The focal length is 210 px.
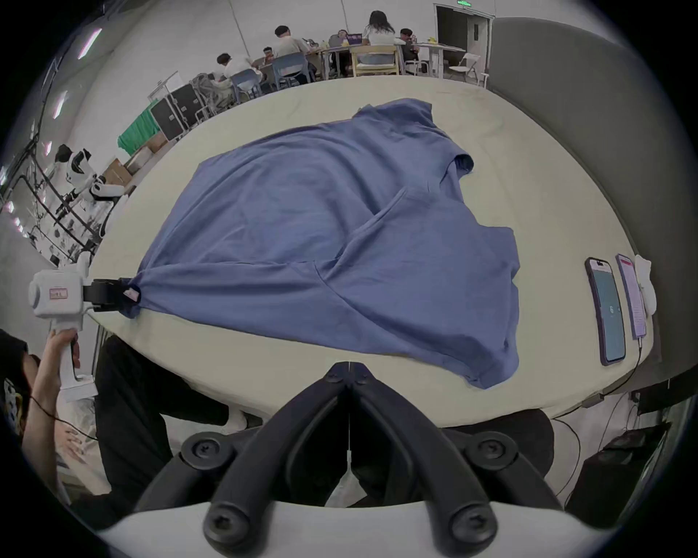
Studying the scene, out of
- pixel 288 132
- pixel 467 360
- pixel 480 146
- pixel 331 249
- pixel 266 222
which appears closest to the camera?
pixel 467 360

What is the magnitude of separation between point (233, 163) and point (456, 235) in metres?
0.501

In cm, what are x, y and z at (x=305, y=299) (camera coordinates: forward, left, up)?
(20.3, 4.4, -2.0)

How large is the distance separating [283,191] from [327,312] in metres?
0.218

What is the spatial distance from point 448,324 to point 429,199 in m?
0.158

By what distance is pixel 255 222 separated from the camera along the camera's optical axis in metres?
0.276

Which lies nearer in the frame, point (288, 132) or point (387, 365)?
point (387, 365)

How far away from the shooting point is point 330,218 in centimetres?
25.7

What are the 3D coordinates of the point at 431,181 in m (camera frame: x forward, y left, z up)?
(0.263, -0.120, 0.141)

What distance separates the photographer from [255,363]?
0.189 meters

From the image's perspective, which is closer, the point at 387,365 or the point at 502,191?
the point at 387,365

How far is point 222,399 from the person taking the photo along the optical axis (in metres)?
0.186

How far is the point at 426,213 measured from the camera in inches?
9.02

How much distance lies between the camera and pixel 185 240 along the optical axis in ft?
0.957

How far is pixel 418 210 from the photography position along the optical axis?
0.232 meters

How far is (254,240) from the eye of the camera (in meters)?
0.259

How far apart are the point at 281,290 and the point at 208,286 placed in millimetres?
117

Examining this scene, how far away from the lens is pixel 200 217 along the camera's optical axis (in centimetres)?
30.6

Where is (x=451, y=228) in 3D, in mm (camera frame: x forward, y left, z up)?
(213, -116, 58)

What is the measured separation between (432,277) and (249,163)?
433 mm

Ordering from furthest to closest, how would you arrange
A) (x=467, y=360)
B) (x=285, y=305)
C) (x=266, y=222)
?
(x=266, y=222), (x=285, y=305), (x=467, y=360)

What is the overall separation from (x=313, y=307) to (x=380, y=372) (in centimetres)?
8.8

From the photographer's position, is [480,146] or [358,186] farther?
[480,146]
